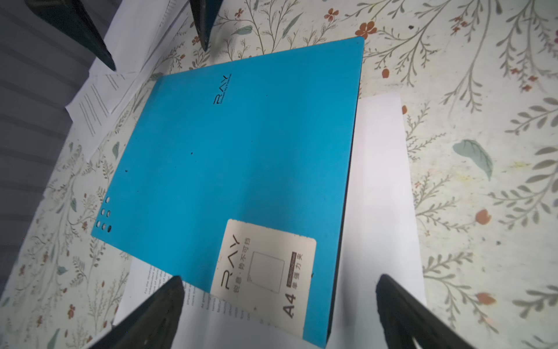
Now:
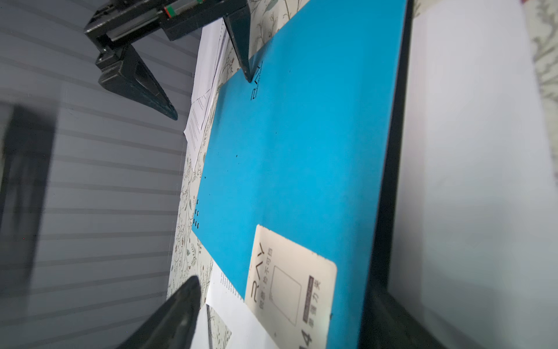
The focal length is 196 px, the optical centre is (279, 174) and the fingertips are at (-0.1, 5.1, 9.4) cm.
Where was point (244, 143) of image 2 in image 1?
[200, 141]
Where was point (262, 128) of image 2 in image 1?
[227, 132]
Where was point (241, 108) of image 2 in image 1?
[196, 107]
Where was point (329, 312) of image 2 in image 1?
[311, 273]
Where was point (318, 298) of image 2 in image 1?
[300, 266]
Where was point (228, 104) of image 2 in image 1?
[171, 97]
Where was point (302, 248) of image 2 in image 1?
[284, 232]
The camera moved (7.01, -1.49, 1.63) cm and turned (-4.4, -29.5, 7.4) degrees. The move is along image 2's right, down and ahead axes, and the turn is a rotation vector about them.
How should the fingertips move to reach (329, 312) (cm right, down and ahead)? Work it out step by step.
Same point in image 1: (311, 273)
Lens distortion: small
With the camera's turn undone = (311, 273) rotated by (4.4, 29.5, -7.4) degrees = (449, 266)
Parallax in x = 449 - 329 = 120 px
Pixels from centre = 449 - 279 = 170 px
Depth = (focal length · move right - pixels from centre · move ahead) / parallax = (196 · 7.01 - 170 · 1.63) / 120 = (1373.96 - 277.1) / 120 = 1096.86 / 120 = 9.1 cm
Right of the camera ≈ 2.3 cm
Down from the camera ≈ 6.0 cm
From the fingertips = (right, down, depth) - fingertips = (2.3, 6.0, 9.1) - (-0.1, 5.1, 9.4) = (2.4, 0.9, -0.3) cm
Would the fingertips close on that exact spot? maybe
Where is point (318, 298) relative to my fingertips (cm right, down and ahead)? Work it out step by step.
Same point in image 1: (300, 266)
Lens distortion: small
With the camera's turn undone = (300, 266) rotated by (4.4, 29.5, -7.4) degrees = (431, 256)
Parallax in x = 431 - 318 = 113 px
Pixels from centre = 431 - 279 = 152 px
Depth = (focal length · move right - pixels from centre · move ahead) / parallax = (196 · 7.01 - 152 · 1.63) / 113 = (1373.96 - 247.76) / 113 = 1126.2 / 113 = 10.0 cm
Right of the camera ≈ 2.0 cm
Down from the camera ≈ 5.9 cm
From the fingertips = (right, down, depth) - fingertips = (2.0, 5.9, 10.0) - (-0.1, 5.1, 9.4) = (2.1, 0.8, 0.6) cm
Would the fingertips close on that exact spot? maybe
